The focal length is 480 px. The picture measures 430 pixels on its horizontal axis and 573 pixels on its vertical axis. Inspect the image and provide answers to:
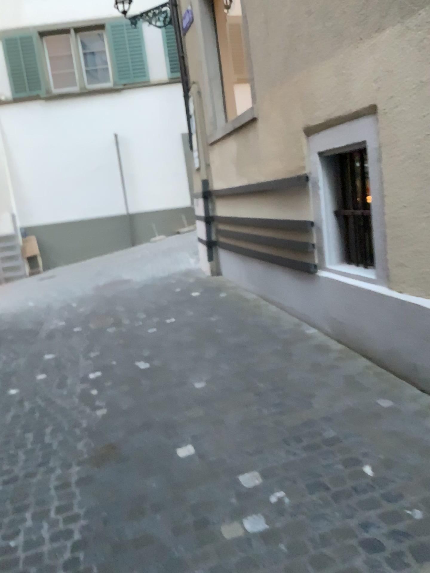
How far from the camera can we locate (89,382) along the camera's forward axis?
12.7ft

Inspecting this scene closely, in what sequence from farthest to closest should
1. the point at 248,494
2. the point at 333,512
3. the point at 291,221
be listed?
the point at 291,221
the point at 248,494
the point at 333,512

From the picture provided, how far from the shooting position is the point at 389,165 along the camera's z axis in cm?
279

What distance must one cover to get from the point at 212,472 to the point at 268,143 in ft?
10.4

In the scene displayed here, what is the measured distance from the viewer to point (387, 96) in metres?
2.70

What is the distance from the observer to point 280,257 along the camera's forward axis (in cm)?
481

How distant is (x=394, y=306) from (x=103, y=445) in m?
1.95

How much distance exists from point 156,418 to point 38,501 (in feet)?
2.84

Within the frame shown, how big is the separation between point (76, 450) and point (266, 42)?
3.60 meters

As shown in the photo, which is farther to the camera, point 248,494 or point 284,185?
point 284,185

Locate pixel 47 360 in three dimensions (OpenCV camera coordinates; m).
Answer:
(-1.62, 0.78, 4.67)

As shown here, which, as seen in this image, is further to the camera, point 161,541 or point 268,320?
point 268,320

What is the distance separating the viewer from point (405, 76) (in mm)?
2529

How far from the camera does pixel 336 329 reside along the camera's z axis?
3.82 metres

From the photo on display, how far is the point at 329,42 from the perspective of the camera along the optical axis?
3.23 meters

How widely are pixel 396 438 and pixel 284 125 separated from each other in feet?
9.08

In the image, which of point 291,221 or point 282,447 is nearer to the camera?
point 282,447

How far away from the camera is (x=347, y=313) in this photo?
3.61m

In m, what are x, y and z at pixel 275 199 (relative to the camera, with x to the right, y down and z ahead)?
(0.61, -0.80, 4.75)

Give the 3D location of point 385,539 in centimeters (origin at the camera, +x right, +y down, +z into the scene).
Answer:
(63, 96, 178)

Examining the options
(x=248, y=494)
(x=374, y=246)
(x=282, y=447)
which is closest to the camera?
(x=248, y=494)

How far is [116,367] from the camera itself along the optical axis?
13.5 feet

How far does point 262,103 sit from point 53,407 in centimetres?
325
